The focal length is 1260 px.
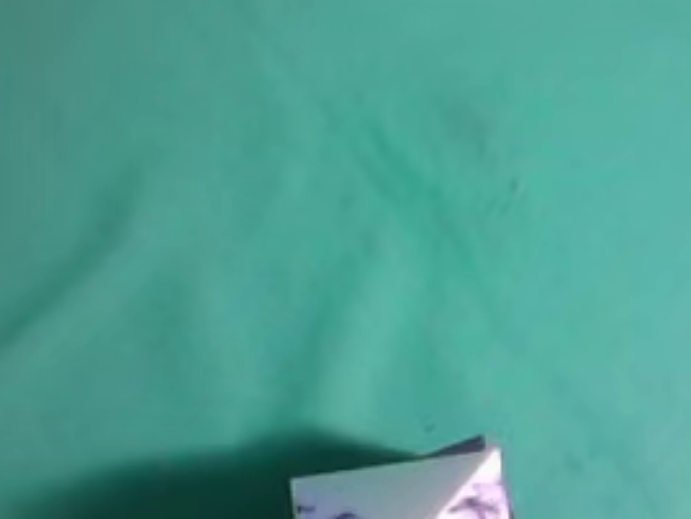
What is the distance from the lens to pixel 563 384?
1.489 feet

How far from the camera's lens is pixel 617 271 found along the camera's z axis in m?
0.468

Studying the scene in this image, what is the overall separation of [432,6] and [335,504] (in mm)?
232

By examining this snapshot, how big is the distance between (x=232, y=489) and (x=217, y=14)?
188 millimetres

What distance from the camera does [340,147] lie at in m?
0.486

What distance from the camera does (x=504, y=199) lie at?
0.478 meters

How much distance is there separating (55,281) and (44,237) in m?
0.018

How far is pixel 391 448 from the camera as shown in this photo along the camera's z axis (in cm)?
44.4

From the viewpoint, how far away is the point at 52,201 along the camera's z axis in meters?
0.478

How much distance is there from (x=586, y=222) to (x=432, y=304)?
6.8 cm

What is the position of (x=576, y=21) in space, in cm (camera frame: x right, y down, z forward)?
(9.3, -9.6, 50.4)

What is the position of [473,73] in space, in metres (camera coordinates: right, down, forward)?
(0.051, -0.074, 0.496)

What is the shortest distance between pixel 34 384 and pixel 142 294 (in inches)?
1.88

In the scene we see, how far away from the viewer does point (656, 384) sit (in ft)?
1.485

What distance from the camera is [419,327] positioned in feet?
1.512

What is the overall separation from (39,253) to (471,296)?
157 millimetres

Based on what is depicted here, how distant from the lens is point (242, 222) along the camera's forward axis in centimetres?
47.5

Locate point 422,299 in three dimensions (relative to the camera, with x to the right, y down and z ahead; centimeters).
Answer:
(2.8, 1.5, 46.5)
